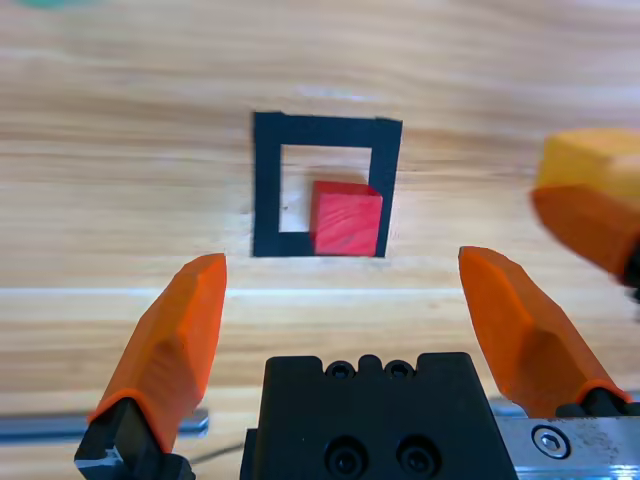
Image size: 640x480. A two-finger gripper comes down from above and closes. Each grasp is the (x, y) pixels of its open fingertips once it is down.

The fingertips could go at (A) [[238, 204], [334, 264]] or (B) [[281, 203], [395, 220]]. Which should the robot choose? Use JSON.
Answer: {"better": "B", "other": "slips"}

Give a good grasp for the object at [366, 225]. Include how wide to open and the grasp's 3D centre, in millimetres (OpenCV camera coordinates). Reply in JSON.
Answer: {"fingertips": [[296, 210], [383, 214]], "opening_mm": 62, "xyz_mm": [15, -22, 277]}

